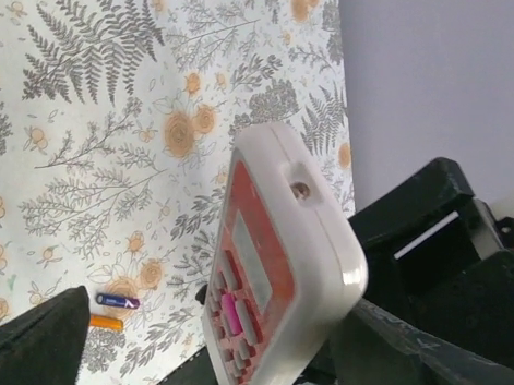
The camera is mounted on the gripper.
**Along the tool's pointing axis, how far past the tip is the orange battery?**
5.2in

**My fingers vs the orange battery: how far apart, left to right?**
3.9in left

